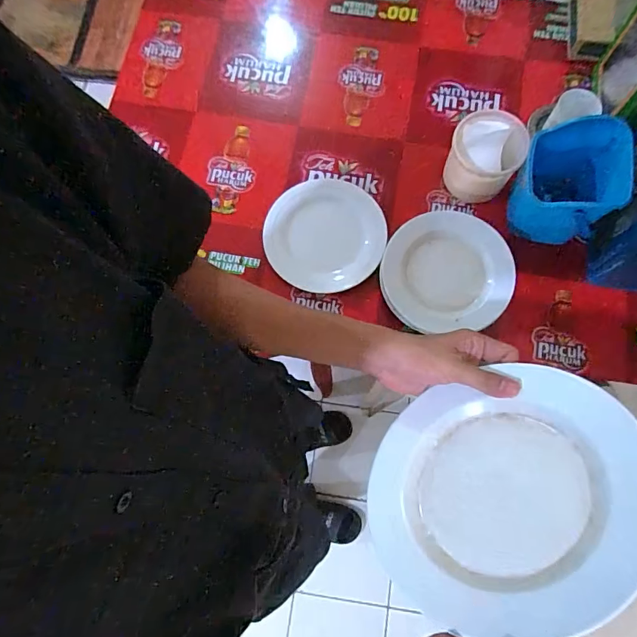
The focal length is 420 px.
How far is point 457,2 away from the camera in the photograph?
95.3 cm

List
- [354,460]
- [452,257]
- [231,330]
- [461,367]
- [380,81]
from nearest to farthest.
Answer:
[461,367] → [231,330] → [452,257] → [380,81] → [354,460]

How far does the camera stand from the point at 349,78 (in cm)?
90.3

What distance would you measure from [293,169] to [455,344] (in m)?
0.60

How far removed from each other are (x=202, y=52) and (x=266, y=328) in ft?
2.70

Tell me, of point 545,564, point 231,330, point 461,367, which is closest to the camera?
point 545,564

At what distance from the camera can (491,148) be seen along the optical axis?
0.79 m

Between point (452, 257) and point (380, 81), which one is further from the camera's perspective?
point (380, 81)

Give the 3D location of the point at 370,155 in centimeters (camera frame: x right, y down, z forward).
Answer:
(10.7, -33.2, 87.3)

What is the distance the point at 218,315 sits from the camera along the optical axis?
428 millimetres

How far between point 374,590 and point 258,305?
48.34 inches

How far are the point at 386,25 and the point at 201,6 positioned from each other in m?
0.42

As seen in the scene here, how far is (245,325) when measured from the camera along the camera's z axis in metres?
0.43

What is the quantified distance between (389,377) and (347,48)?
832mm

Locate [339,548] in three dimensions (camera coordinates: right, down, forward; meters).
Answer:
(0.067, 0.743, 1.336)

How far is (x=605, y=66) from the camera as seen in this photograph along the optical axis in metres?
0.88

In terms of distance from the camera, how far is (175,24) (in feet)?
3.09

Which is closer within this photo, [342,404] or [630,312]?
[630,312]

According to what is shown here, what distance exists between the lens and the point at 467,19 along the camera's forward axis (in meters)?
0.95

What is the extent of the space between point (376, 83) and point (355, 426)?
3.339 ft

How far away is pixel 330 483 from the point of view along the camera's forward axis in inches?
55.05

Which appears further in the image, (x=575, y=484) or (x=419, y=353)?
(x=419, y=353)

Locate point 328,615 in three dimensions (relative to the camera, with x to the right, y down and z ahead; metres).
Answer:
(0.031, 0.919, 1.272)
